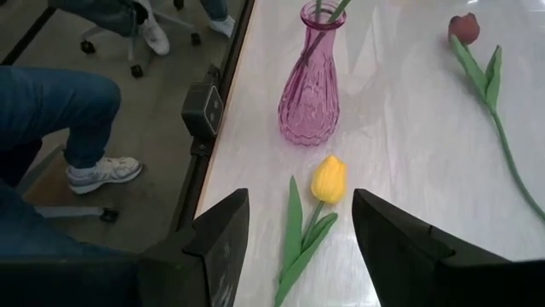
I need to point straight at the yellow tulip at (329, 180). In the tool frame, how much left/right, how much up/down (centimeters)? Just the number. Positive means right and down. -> [4.3, 6.4]
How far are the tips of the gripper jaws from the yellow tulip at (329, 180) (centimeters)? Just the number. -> 17.0
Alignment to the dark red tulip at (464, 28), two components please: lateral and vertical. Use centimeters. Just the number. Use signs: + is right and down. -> [25.6, -8.8]
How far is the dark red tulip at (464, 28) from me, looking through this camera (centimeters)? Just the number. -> 38.6
